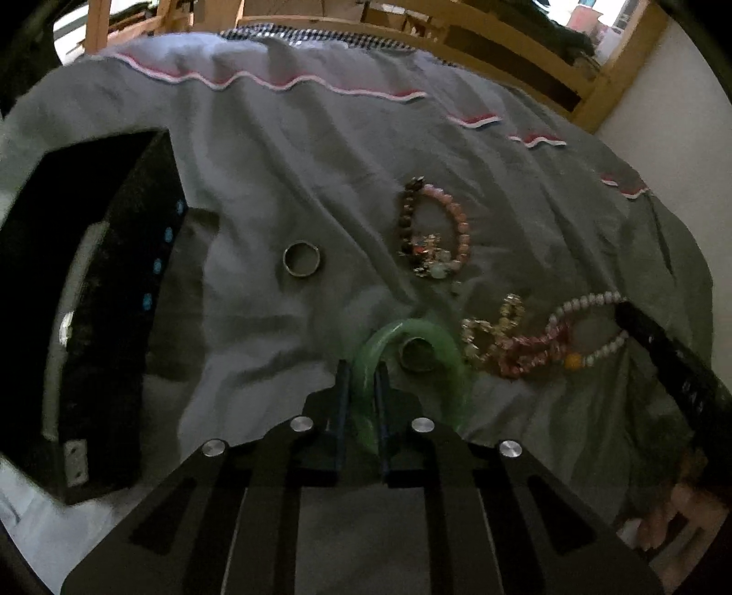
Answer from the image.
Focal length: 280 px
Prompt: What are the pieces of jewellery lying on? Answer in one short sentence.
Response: They are lying on a wrinkled grey cloth.

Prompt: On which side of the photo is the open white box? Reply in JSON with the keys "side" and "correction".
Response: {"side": "left", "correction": "The box is black, not white."}

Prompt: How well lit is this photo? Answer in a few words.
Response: Rather dim, with dark shadows.

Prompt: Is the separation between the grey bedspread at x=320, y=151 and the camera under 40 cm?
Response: Yes.

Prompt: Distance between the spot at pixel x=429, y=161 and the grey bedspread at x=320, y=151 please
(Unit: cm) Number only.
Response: 8.5

